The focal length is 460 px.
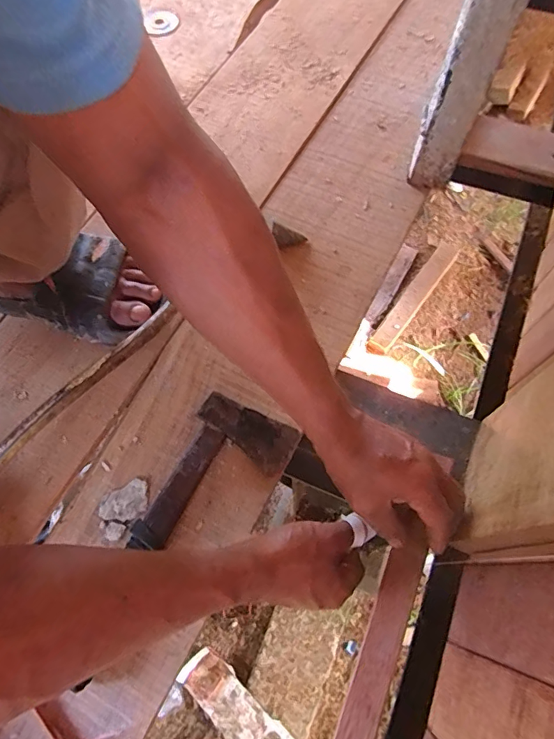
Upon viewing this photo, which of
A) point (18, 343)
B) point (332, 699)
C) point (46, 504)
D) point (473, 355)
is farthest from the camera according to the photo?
point (473, 355)

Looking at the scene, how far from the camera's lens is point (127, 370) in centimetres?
51.4

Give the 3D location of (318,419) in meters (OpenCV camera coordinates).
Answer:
(0.033, 0.040, 0.369)

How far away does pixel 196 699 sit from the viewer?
1133 millimetres

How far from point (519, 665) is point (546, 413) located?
163mm

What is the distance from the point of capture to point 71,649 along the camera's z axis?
0.25 metres

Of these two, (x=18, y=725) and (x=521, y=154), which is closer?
(x=18, y=725)

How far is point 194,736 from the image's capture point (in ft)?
3.59

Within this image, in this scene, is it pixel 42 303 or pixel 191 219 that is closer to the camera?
pixel 191 219

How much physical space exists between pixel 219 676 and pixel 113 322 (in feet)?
3.39

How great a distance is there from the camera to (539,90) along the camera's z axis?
1893 millimetres

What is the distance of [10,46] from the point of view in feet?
0.58

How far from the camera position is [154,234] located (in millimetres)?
292

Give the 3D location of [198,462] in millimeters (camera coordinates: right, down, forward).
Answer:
(-77, 92, 454)

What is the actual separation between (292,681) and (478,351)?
108.0 centimetres

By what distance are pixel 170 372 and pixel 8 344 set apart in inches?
7.65

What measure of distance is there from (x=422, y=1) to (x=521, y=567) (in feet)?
2.94

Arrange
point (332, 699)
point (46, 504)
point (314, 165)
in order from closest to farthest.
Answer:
point (46, 504) → point (314, 165) → point (332, 699)

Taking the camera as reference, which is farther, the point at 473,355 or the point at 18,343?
the point at 473,355

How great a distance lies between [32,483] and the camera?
1.533 ft

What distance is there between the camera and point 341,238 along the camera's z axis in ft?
1.91

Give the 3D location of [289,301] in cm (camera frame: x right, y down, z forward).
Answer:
(0.9, -4.9, 33.4)

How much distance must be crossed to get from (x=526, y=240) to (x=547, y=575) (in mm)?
701
